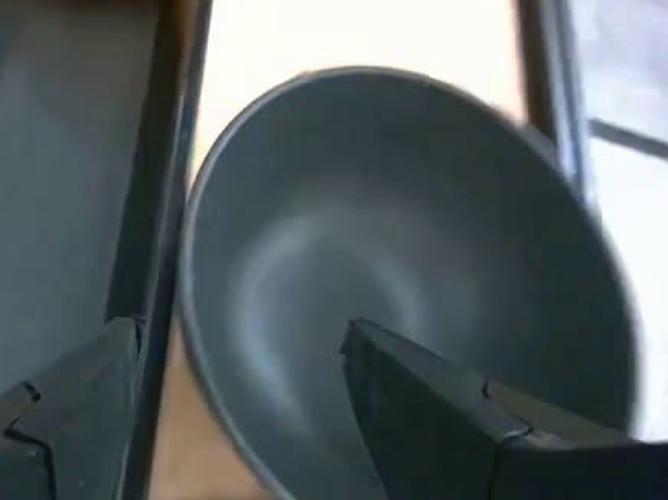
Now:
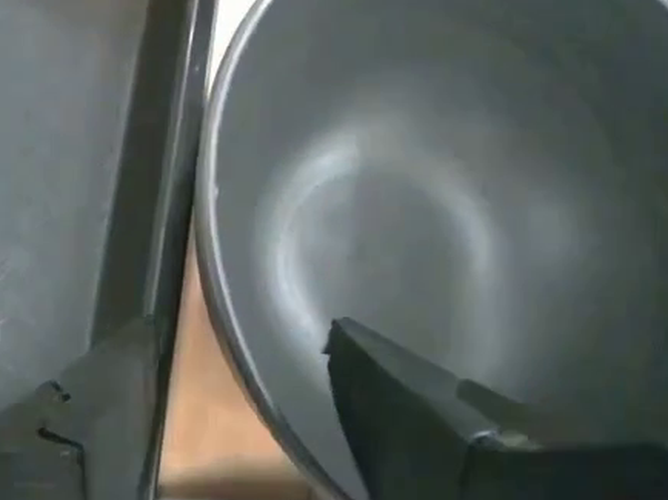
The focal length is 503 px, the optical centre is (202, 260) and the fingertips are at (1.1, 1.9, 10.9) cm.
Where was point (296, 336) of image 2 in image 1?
[262, 387]
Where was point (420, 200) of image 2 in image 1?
[369, 273]
